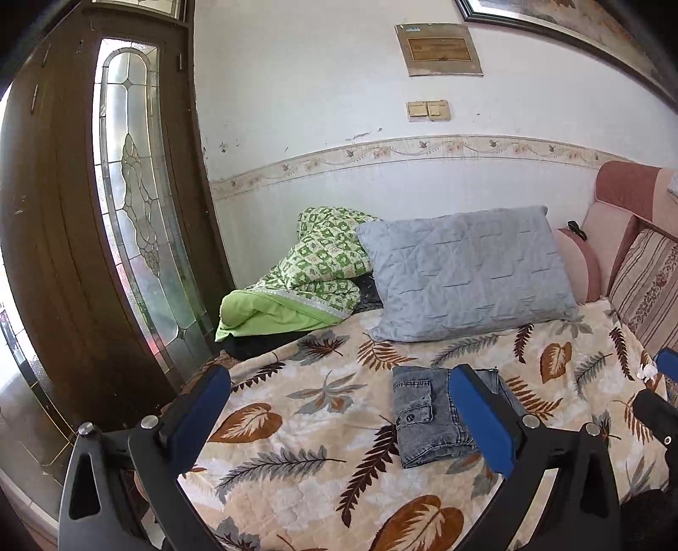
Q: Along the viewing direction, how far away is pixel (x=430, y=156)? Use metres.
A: Pixel (x=430, y=156) is at a depth of 0.895m.
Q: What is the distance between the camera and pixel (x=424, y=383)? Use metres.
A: Pixel (x=424, y=383) is at a depth of 0.477m.
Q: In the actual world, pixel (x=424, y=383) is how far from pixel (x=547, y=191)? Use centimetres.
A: The distance from pixel (x=424, y=383) to pixel (x=547, y=191) is 101.1cm.
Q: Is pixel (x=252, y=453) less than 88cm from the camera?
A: Yes.
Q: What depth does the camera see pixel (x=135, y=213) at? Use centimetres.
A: Pixel (x=135, y=213) is at a depth of 73.0cm.
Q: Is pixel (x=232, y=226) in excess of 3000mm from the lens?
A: No.
